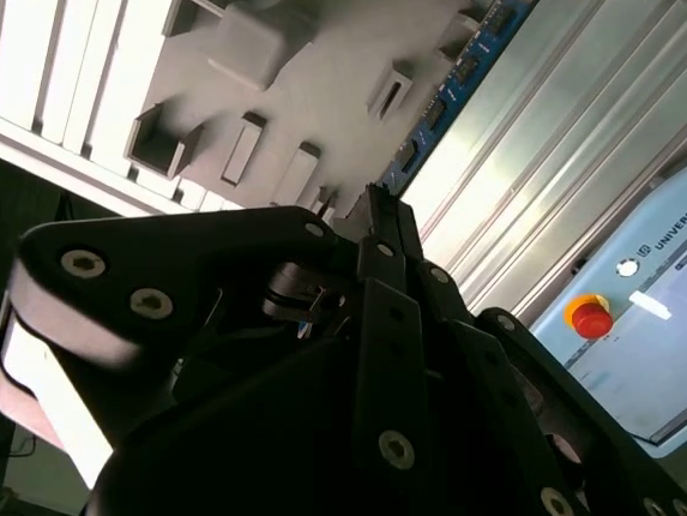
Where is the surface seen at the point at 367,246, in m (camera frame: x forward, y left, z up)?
(0.122, -0.006, 0.003)

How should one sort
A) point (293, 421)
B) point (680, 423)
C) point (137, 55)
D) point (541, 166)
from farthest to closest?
point (680, 423) > point (541, 166) > point (137, 55) > point (293, 421)

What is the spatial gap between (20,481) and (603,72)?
2300 millimetres

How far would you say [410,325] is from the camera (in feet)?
0.312

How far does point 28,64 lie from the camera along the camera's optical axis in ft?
1.146

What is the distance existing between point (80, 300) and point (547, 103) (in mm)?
352

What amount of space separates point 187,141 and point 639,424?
50.2 centimetres

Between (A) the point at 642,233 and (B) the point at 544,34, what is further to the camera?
(A) the point at 642,233

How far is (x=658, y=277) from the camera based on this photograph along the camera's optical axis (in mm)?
376

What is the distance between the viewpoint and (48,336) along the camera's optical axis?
0.073 meters

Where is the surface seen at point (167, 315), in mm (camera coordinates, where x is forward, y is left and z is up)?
(75, 28, -9)

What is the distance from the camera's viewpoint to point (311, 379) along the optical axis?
8.0cm

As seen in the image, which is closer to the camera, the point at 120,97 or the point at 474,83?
the point at 474,83

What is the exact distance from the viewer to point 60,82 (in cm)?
35.6

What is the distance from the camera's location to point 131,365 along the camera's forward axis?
0.071m

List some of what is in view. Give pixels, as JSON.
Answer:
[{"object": "bluish ram", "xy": [466, 72]}, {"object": "fixture", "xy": [303, 54]}]

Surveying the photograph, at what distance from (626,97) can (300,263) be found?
0.334 m

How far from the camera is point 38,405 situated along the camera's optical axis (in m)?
0.086
